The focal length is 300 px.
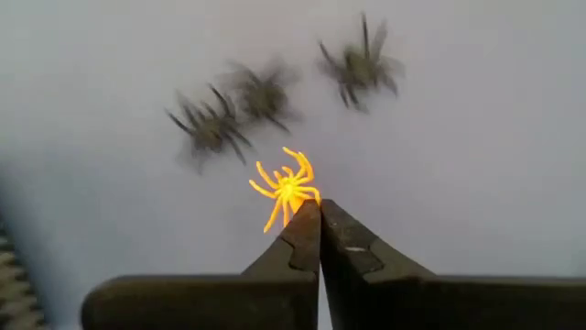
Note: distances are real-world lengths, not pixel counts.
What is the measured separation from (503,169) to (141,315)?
0.447ft

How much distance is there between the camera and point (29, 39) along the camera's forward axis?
12.4 cm

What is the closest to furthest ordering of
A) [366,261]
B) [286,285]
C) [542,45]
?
[286,285]
[366,261]
[542,45]

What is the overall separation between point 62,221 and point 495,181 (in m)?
0.186

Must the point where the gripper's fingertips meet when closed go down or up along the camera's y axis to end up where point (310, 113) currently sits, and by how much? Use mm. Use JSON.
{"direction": "up", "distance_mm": 40}

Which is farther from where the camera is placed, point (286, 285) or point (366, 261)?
point (366, 261)

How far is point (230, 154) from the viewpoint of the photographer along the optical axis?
12.5 cm

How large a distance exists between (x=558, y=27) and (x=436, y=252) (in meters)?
0.101

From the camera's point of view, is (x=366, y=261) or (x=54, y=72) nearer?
(x=366, y=261)

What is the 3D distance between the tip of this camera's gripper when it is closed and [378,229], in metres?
0.032

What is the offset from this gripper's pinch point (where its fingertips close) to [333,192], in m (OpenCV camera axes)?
(0.007, -0.007, 0.016)

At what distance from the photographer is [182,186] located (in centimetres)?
12.7

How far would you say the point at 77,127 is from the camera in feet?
0.416

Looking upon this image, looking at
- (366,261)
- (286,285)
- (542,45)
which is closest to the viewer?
(286,285)

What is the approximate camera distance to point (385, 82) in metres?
0.120

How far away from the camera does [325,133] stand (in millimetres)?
123

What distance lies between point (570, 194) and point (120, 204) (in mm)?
189

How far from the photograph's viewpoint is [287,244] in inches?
2.75

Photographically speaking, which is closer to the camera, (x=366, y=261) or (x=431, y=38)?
(x=366, y=261)

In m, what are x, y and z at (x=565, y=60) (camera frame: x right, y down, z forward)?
(0.108, -0.041, 0.117)

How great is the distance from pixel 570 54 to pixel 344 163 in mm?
98

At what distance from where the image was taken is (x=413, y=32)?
11.8 cm

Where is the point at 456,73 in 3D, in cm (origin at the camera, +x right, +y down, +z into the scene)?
(6.6, -3.6, 11.9)

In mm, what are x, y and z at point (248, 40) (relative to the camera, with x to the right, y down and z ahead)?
(-18, -50, 121)

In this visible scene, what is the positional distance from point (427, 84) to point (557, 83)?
0.051 meters

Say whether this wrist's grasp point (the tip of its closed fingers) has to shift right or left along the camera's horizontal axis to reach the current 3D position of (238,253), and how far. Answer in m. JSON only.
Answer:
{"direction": "left", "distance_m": 0.034}

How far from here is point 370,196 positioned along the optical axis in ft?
0.408
